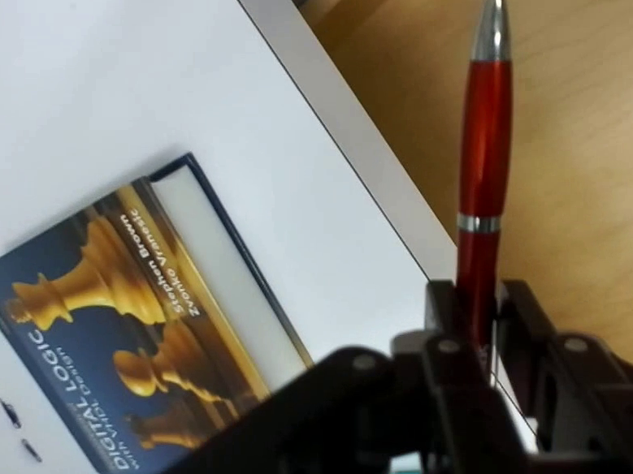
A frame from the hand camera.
By what amount is the point at (158, 359) deeper than the point at (603, 458)? Reply in plain English. Answer: The distance from the camera to the point at (158, 359) exceeds that to the point at (603, 458) by 28.9 centimeters.
how far apart the point at (603, 458) and the point at (191, 137)
Reply in plain English. Answer: The vector from the point at (603, 458) to the point at (191, 137) has a length of 28.9 centimeters.
Need depth of the point at (76, 230) from the camera. Reply in plain English. Answer: The camera sees the point at (76, 230) at a depth of 36.4 centimeters.
Depth reading at the point at (162, 422)? Reply in plain English. Answer: The point at (162, 422) is at a depth of 41.0 centimeters.
